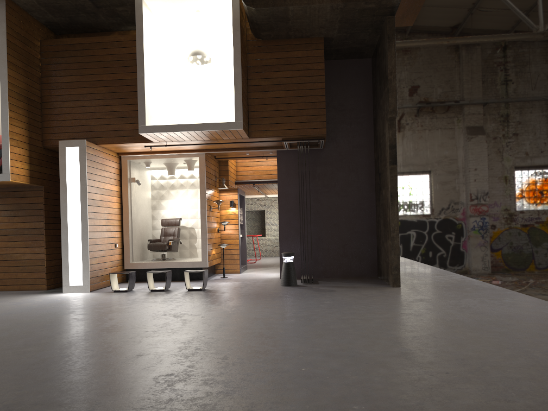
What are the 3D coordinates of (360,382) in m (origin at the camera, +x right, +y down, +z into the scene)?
(0.65, 1.32, 3.54)

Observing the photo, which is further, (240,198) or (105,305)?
(240,198)

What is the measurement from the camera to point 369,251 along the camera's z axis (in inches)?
438

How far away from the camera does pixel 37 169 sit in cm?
1011

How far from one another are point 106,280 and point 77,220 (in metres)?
1.57

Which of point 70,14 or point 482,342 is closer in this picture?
point 482,342

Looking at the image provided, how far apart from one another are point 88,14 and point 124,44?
93 centimetres

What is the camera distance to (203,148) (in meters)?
11.1

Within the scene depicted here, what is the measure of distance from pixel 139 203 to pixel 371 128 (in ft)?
19.7

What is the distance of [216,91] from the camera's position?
1092cm

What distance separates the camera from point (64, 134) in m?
10.3

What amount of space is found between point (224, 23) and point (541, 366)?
9.13m

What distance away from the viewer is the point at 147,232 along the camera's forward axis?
12.7m

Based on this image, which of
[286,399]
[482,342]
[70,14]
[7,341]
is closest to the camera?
[286,399]

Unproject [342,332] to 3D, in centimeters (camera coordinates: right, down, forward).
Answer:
(76, 141, 530)

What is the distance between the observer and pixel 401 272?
12.1 metres

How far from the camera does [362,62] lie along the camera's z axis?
1134cm

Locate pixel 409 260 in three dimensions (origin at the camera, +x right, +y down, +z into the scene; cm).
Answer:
(459, 186, 1618)

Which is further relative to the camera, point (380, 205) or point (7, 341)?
point (380, 205)

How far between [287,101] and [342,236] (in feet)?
11.0

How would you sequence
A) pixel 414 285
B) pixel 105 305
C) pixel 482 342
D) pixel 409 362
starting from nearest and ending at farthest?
pixel 409 362 → pixel 482 342 → pixel 105 305 → pixel 414 285

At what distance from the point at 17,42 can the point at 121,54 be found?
197 centimetres

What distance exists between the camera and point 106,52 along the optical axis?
1033 cm
